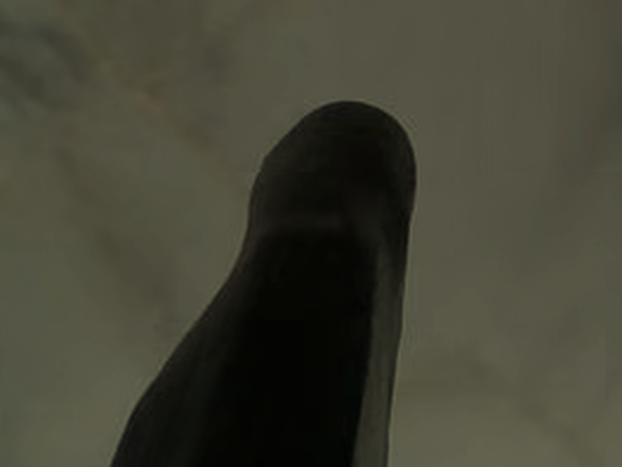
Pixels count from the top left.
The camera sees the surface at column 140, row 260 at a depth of 27 inches.
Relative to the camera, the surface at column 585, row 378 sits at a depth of 25 inches.
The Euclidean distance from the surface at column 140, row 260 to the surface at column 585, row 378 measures 13 inches.
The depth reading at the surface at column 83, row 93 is 27 inches.
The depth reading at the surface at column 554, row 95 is 24 inches.
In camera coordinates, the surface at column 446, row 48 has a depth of 24 inches.
